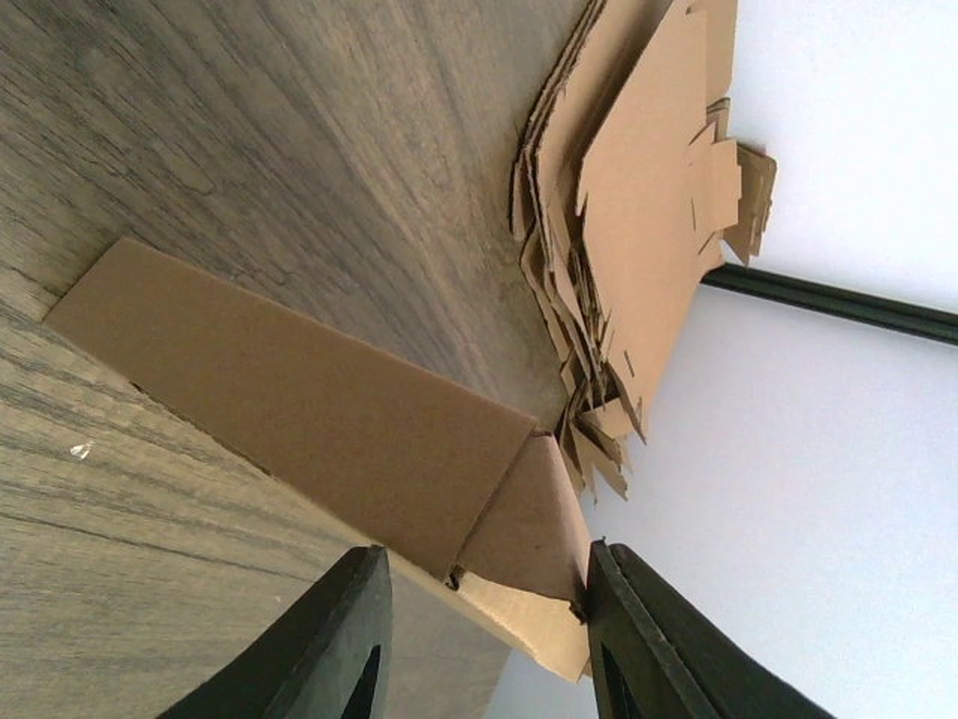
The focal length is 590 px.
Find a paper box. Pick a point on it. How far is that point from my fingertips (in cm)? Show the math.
Where the fingertips would meet: at (488, 578), depth: about 9.5 cm
Paper box: at (413, 465), depth: about 10.2 cm
Forward = object depth - fingertip depth = 10.2 - 9.5 = 0.7 cm
Right of the fingertips: about -1.3 cm
Down from the fingertips: about -1.7 cm
Distance = sqrt(forward^2 + right^2 + down^2) = sqrt(0.7^2 + (-1.3)^2 + (-1.7)^2) = 2.3 cm
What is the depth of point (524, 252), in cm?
38.6
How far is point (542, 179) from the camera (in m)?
0.35
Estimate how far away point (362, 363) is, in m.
0.12
